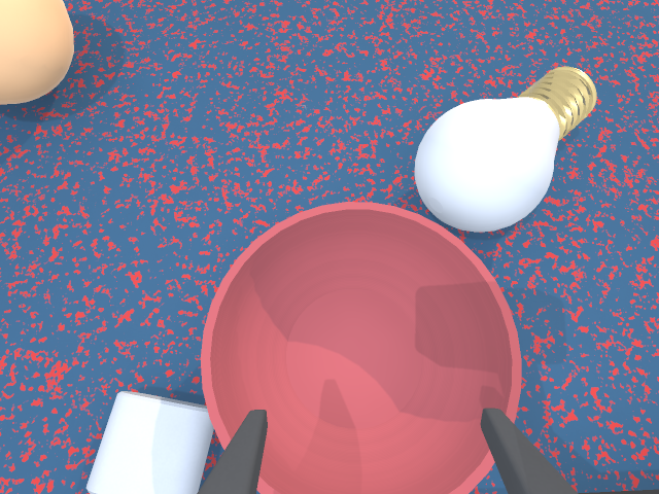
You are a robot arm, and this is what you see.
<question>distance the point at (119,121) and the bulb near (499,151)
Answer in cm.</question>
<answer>17.5 cm</answer>
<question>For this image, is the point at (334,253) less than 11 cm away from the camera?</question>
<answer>No</answer>
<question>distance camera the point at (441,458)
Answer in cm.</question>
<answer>13.4 cm</answer>
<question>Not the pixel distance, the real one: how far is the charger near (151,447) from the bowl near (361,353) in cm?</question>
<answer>8.0 cm</answer>
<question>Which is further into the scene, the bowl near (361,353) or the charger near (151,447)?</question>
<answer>The bowl</answer>
